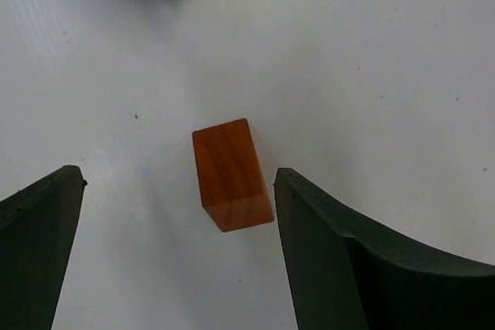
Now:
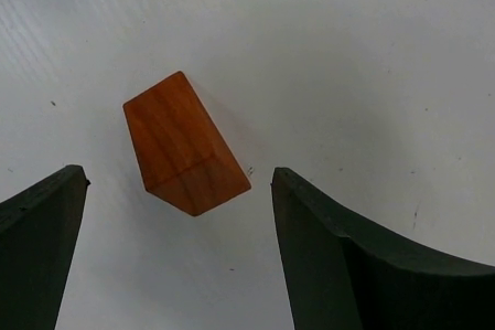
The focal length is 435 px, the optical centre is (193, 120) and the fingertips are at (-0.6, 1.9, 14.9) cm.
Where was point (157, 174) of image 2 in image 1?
[213, 195]
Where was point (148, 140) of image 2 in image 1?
[209, 166]
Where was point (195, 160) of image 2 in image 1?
[247, 192]
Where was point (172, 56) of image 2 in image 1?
[242, 106]
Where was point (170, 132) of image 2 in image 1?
[229, 165]
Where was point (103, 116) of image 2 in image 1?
[175, 137]
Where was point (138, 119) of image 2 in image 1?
[203, 147]
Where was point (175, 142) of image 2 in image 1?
[233, 174]
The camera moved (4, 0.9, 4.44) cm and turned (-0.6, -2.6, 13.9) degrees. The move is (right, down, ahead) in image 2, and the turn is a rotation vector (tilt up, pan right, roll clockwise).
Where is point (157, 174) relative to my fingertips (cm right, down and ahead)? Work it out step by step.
Match in image 1: (213, 195)
Lens distortion: small
Without the rotation = (213, 195) rotated by (0.6, 2.6, -13.9) degrees = (250, 181)
Parallax in x = 250 - 157 = 93 px
Pixels from centre = 250 - 193 = 57 px
Depth = (focal length * move right - pixels from centre * move ahead) / parallax = (435 * 4 - 57 * 4.44) / 93 = (1740 - 253.08) / 93 = 1486.92 / 93 = 16.0 cm
Right of the camera = (x - centre x) * depth / focal length = (157 - 193) * 16.0 / 435 = -1.3 cm
Down from the camera = (y - centre y) * depth / focal length = (174 - 120) * 16.0 / 435 = 2.0 cm
From the fingertips = (right, down, depth) - fingertips = (-1.3, 2.0, 16.0) - (-0.6, 1.9, 14.9) = (-0.7, 0.1, 1.1) cm
If I closed now, would that point be between the fingertips? maybe
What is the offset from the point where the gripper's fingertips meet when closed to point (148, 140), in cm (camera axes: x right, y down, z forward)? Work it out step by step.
Match in image 1: (209, 166)
Lens distortion: small
Without the rotation = (209, 166) rotated by (0.6, 2.6, -13.9) degrees = (239, 154)
Parallax in x = 239 - 148 = 91 px
Pixels from centre = 239 - 193 = 46 px
Depth = (focal length * move right - pixels from centre * move ahead) / parallax = (435 * 4 - 46 * 4.44) / 91 = (1740 - 204.24) / 91 = 1535.76 / 91 = 16.9 cm
Right of the camera = (x - centre x) * depth / focal length = (148 - 193) * 16.9 / 435 = -1.7 cm
Down from the camera = (y - centre y) * depth / focal length = (140 - 120) * 16.9 / 435 = 0.8 cm
From the fingertips = (right, down, depth) - fingertips = (-1.7, 0.8, 16.9) - (-0.6, 1.9, 14.9) = (-1.1, -1.1, 2.0) cm
If I closed now, would that point be between the fingertips? no
